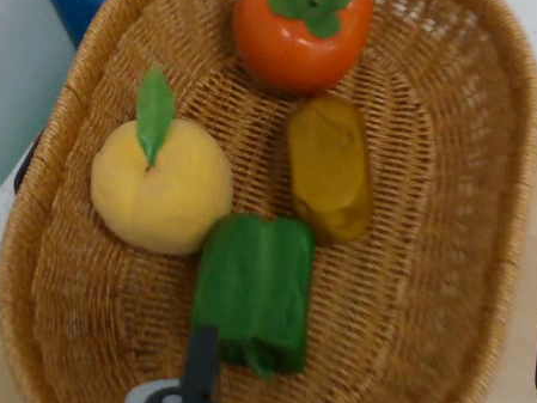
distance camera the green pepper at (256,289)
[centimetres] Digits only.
37.5

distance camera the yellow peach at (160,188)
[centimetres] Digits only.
39.2

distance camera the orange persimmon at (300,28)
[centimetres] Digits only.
42.9

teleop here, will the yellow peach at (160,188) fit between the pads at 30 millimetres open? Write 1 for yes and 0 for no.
0

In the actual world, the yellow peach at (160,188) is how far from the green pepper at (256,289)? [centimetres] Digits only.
7.7

